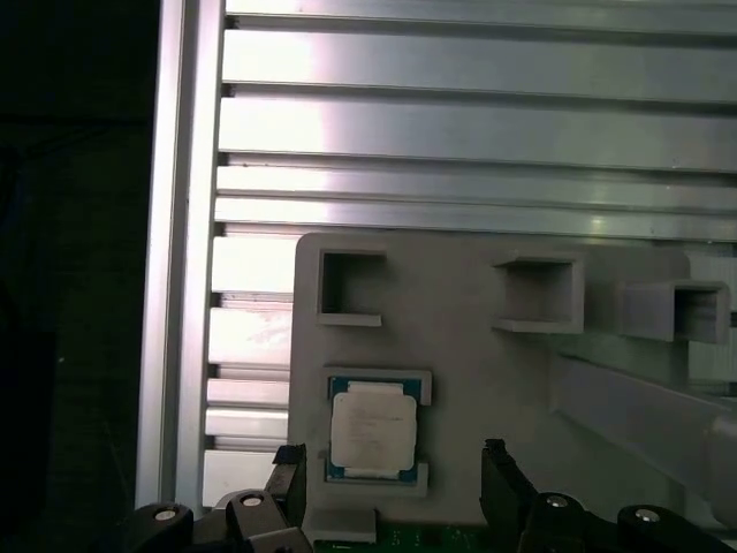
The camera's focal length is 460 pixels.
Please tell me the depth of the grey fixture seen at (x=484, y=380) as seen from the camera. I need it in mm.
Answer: ~247 mm
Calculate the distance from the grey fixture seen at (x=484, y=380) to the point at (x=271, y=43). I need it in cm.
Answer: ~22.5 cm
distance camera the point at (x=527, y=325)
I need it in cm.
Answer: ~21.0 cm
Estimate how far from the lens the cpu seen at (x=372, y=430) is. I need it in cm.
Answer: ~23.1 cm
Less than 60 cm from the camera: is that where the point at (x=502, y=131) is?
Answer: yes
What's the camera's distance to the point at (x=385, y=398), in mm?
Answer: ~233 mm
